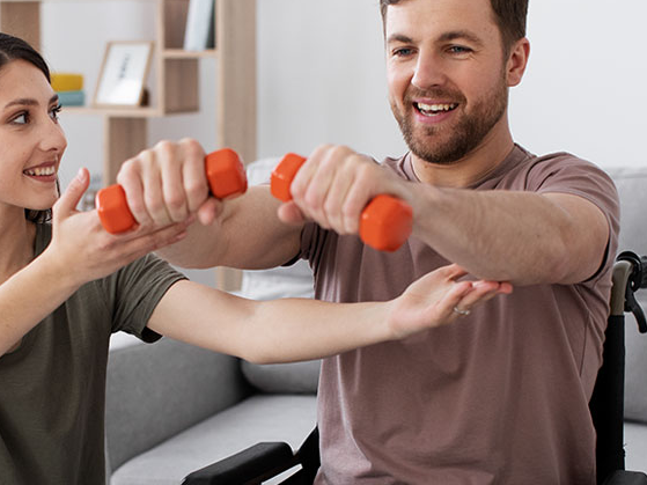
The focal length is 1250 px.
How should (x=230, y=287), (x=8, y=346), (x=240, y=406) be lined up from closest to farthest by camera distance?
(x=8, y=346), (x=240, y=406), (x=230, y=287)

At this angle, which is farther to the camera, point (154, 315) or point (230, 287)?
point (230, 287)

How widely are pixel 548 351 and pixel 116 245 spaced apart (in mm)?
541

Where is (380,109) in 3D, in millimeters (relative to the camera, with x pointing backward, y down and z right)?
(-3668, -387, 163)

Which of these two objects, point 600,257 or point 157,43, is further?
point 157,43

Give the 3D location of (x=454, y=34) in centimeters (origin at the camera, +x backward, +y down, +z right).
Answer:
(-155, -26, 16)

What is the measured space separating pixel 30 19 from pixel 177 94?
0.52m

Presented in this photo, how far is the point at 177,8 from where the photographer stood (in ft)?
12.0

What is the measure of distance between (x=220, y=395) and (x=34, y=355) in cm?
125

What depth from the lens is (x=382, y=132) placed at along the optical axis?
3.66 metres

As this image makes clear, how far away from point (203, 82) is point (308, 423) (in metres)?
1.75

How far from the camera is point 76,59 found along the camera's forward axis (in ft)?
13.6

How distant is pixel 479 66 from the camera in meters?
1.57

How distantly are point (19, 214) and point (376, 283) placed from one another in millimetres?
457

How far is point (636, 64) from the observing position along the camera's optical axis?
3392 millimetres

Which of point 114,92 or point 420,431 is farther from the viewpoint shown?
point 114,92

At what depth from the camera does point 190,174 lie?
1193 mm

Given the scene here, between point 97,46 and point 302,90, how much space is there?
0.79 meters

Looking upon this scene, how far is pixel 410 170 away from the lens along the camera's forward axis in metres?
1.66

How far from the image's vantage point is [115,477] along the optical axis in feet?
7.38

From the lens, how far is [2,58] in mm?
1496

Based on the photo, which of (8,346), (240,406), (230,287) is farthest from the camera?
(230,287)

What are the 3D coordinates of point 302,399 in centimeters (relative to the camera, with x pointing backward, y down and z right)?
(-273, 35, -5)
